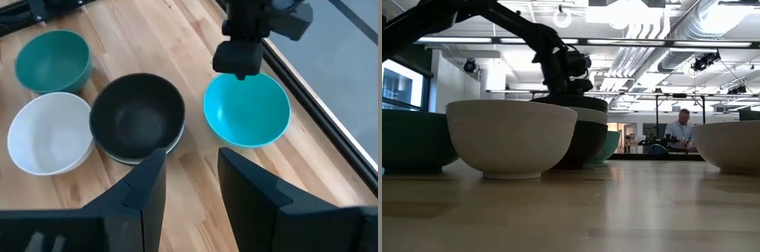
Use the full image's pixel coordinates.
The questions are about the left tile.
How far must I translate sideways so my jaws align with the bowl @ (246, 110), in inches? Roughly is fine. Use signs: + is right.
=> 5
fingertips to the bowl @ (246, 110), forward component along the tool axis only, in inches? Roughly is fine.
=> 14
